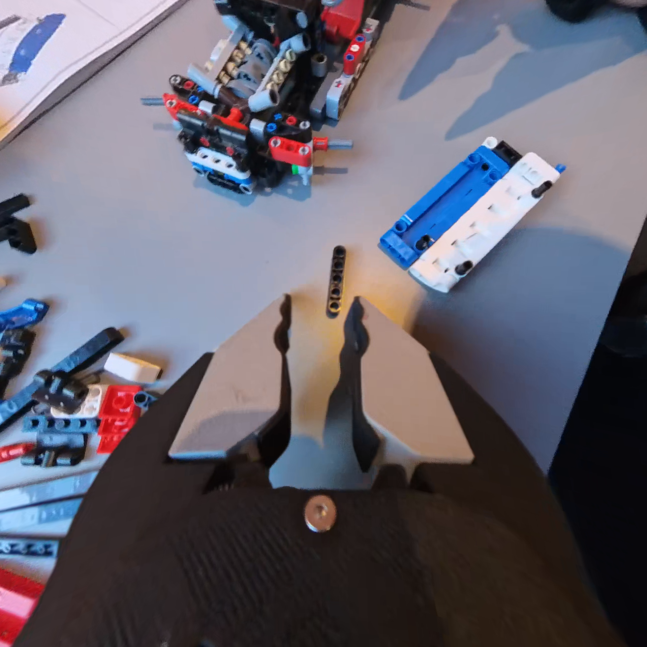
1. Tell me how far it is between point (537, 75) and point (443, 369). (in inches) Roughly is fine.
9 in
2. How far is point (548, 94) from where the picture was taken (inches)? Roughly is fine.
7 in
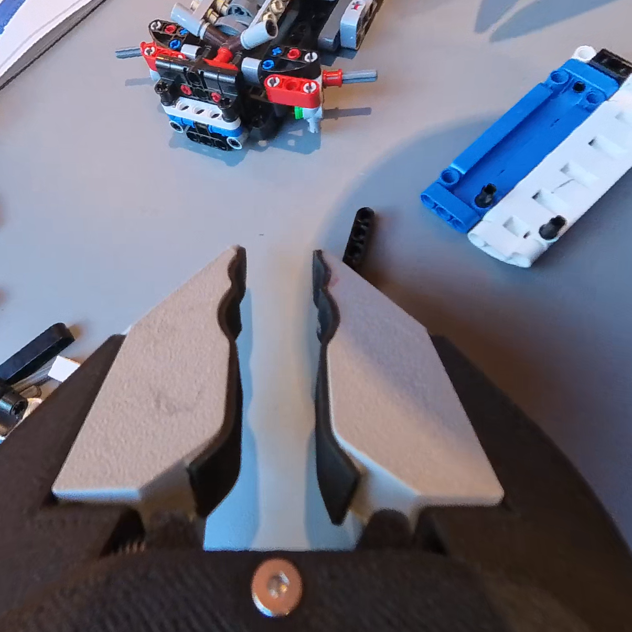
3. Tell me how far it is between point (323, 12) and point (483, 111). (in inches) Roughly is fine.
4 in
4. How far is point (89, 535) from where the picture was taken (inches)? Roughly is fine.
2 in
